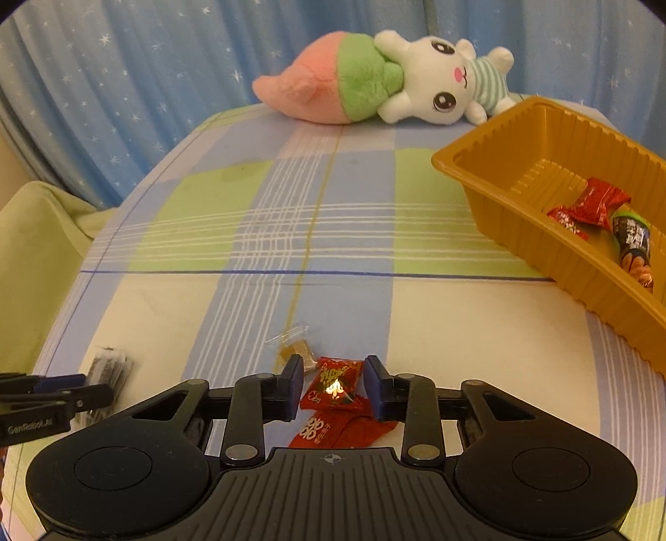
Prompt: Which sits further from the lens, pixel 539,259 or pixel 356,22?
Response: Pixel 356,22.

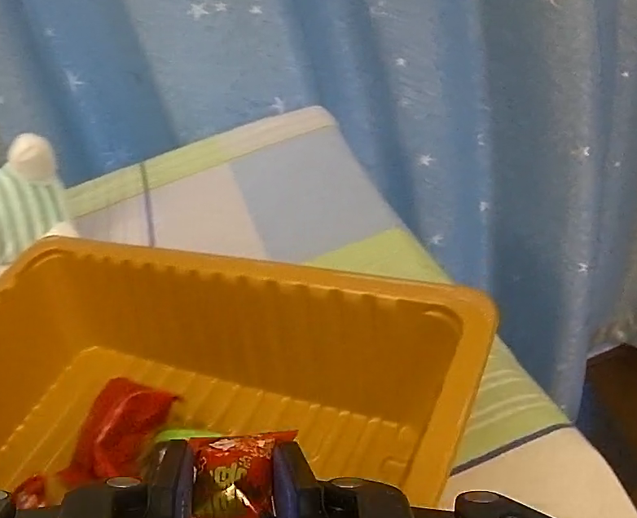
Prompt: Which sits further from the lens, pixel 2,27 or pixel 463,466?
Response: Pixel 2,27.

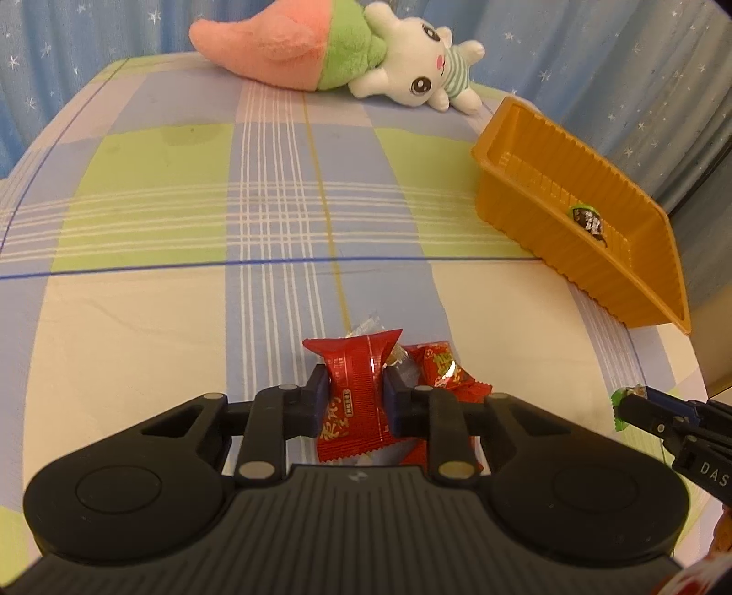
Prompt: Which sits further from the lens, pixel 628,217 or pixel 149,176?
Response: Pixel 628,217.

